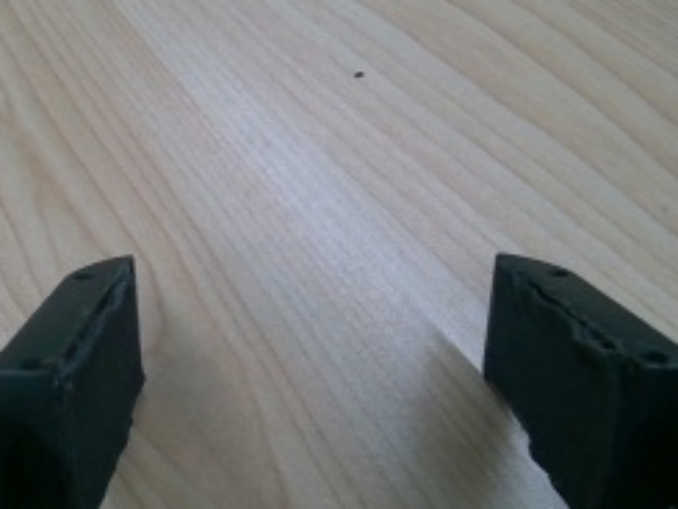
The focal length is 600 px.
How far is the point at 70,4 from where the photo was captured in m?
0.148

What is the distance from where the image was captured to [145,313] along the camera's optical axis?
0.109 meters

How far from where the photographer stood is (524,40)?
0.161m

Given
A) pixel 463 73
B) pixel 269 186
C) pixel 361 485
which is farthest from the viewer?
pixel 463 73

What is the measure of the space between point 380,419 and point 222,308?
0.114 feet

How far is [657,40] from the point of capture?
167 mm

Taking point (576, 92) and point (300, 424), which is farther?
point (576, 92)

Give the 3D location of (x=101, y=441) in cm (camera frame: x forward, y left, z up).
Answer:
(7.0, 2.9, -2.3)

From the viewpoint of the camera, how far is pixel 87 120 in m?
0.130

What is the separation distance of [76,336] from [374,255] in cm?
6.8

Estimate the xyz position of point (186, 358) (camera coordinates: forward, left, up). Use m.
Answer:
(0.106, 0.028, -0.019)

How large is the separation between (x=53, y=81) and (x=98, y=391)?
0.095 meters

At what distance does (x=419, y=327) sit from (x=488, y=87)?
6.8 centimetres

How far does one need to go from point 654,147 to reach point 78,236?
129 mm

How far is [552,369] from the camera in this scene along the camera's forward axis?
0.259 ft

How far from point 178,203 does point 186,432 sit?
0.155ft

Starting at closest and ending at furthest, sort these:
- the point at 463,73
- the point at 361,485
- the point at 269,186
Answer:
the point at 361,485 → the point at 269,186 → the point at 463,73

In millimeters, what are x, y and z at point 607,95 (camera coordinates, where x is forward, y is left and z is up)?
(154, -64, 38)

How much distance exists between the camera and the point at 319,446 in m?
0.102

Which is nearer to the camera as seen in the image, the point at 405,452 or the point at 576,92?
the point at 405,452

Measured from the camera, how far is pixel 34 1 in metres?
0.146

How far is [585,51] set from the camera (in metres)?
0.161
